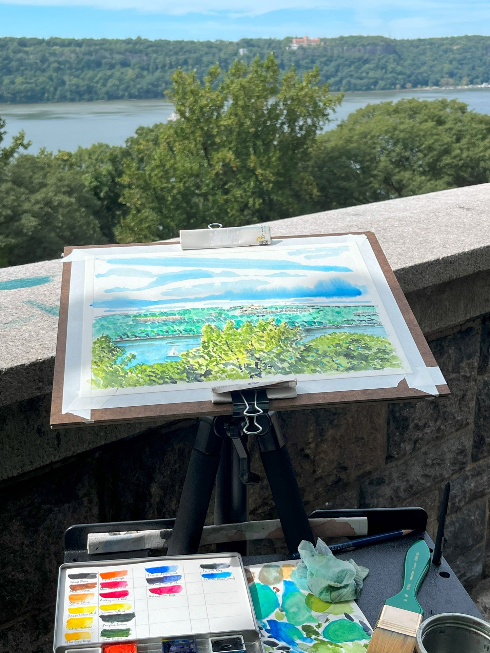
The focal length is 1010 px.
[request] What's the as-the-crow-flies distance from the wooden drawing board @ column 309, row 388 to the blue pencil @ column 365, row 541? No need to be exact.
[reply] About 8 inches
[request] Are the camera and the brown clipboard @ column 227, row 407 separated by more than 20 inches?
[reply] Yes
[request] How far off is the black paint brush @ column 441, row 526 from pixel column 69, row 446? No need to be exact.
[reply] About 19 inches
[request] How much distance lies between the black metal easel @ column 238, row 474 and the brown clipboard @ column 227, row 407, point to point? No need to be exact.
[reply] About 6 inches
